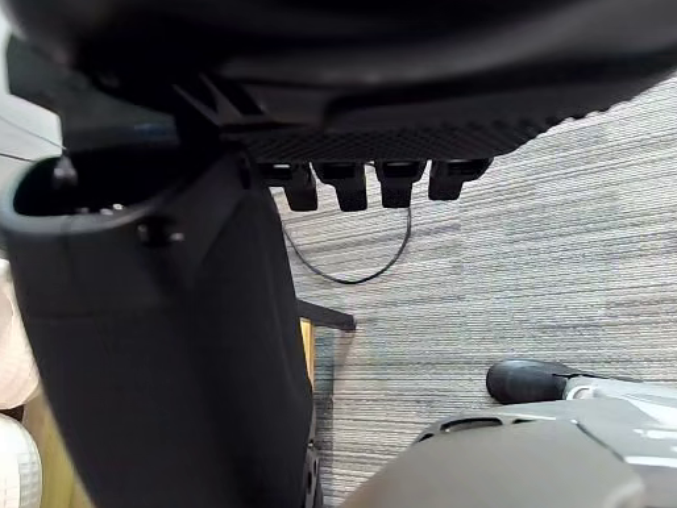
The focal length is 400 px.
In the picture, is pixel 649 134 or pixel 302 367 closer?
pixel 302 367

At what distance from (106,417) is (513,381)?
0.56 m

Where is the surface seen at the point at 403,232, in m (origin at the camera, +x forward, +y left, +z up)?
(0.664, -0.111, 0.036)

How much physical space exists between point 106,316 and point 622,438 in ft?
0.37

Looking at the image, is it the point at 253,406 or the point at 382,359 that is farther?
the point at 382,359

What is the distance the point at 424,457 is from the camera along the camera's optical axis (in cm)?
7.7

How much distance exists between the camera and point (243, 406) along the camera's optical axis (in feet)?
0.20

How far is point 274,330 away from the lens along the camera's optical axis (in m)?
0.06

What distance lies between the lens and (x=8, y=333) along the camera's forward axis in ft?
0.76

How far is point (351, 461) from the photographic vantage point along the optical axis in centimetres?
60.9

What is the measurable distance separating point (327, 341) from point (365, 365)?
3.24 inches

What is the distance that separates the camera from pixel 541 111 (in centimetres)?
5.1

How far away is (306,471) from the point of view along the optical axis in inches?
2.96

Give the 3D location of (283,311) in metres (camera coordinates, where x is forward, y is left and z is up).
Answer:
(0.069, 0.009, -0.010)

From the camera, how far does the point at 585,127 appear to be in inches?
22.70

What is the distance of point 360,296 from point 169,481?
0.62m

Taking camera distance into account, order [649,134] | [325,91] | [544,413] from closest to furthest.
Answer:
1. [325,91]
2. [544,413]
3. [649,134]

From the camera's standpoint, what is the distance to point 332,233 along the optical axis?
726mm

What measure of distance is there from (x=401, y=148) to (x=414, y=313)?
0.58 m

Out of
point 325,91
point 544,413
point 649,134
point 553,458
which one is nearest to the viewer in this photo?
point 325,91

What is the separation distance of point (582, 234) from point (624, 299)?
100mm

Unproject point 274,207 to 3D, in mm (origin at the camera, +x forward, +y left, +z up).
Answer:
(69, 11, 8)
